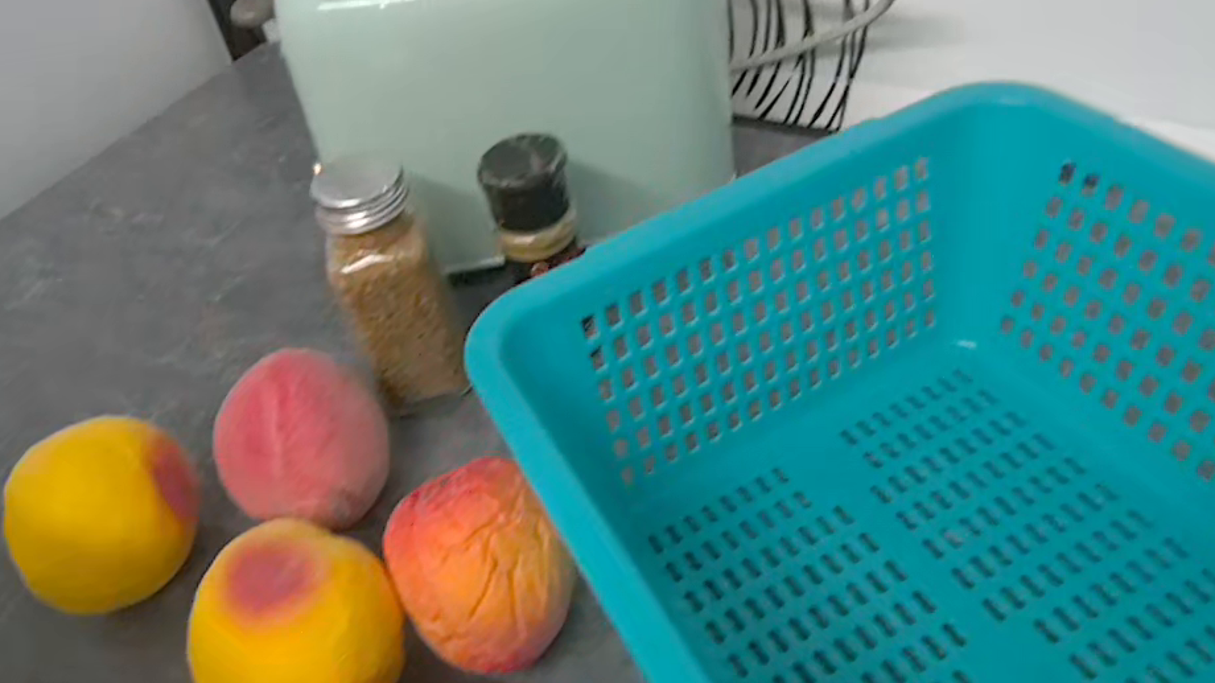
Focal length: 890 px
Query: After spinning the image half a turn, is the teal basket located at <1206, 617> on the right-hand side?
[a] no
[b] yes
Result: a
Query: If a box is put right beside the jar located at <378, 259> on its right-hand side in the picture, is it horizontally closer to the toaster than the jar is?
[a] no
[b] yes
Result: b
Query: For a person standing opposite the camera and facing it, which side of the toaster is the jar on from their point of view, left or right?
[a] left
[b] right
Result: b
